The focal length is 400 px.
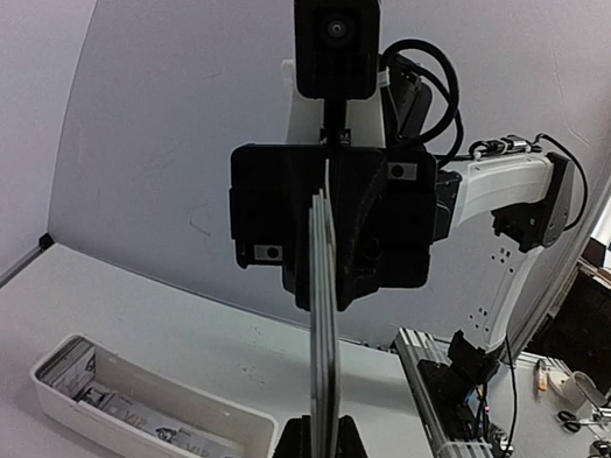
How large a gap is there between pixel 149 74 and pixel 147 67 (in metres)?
0.013

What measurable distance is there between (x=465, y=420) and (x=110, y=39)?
0.884 m

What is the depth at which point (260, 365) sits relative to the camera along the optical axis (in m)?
0.592

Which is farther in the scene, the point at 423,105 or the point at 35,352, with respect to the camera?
the point at 35,352

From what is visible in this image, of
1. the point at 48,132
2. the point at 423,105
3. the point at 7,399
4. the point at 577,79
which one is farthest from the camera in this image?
the point at 577,79

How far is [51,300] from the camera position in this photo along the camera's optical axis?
523mm

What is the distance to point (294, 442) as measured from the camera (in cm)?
7.9

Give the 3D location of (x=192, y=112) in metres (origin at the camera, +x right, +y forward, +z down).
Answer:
(-0.188, 0.627, -0.194)

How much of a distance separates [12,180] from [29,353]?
0.891ft

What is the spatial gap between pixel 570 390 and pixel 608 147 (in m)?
0.565

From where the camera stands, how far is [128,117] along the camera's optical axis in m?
0.622

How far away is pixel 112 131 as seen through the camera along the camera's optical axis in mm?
628

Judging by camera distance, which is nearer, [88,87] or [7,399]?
[7,399]

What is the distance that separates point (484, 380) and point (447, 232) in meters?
0.401

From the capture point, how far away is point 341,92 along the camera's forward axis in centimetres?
16.7

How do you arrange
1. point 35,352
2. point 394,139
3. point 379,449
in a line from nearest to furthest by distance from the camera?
point 394,139 → point 35,352 → point 379,449

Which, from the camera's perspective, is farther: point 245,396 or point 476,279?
point 476,279

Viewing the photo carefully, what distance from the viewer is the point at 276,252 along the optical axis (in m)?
0.205

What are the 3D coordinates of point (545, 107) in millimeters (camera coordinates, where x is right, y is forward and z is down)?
(451, 634, -231)

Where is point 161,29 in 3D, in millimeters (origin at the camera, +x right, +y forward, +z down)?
(-241, 574, -330)

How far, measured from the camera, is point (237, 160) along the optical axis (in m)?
0.185

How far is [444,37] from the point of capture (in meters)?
0.588

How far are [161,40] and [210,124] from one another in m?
0.170
